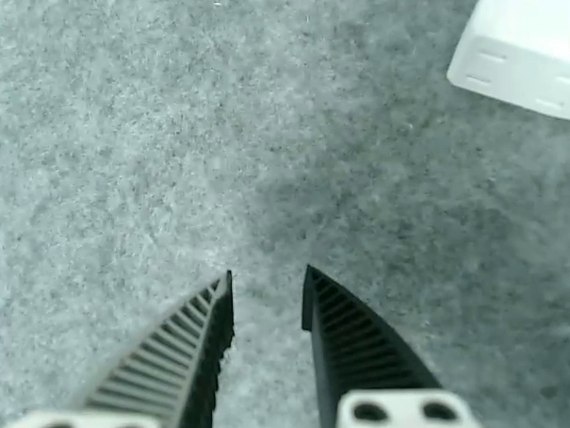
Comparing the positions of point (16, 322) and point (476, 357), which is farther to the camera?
point (16, 322)

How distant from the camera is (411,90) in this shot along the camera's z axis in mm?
135

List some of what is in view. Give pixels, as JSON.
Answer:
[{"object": "white socket", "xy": [522, 49]}]

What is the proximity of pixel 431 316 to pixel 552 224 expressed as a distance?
44 mm

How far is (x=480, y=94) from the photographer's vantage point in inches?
5.14

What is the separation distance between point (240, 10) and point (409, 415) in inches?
5.29

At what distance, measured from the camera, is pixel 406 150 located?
13.6 centimetres

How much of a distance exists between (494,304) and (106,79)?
0.515ft

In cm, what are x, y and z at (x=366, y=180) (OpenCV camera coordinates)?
(2.7, -1.1, 13.9)

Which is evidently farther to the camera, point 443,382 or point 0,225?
point 0,225

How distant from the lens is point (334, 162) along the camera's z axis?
0.142m

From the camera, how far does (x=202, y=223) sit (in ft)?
0.504

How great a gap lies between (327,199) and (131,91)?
3.34 inches

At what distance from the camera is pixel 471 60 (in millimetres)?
125

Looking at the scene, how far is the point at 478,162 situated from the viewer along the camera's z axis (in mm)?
131

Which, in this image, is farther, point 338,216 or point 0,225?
point 0,225

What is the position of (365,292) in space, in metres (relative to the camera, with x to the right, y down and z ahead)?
(0.026, 0.026, 0.140)

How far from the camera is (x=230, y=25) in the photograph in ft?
0.491
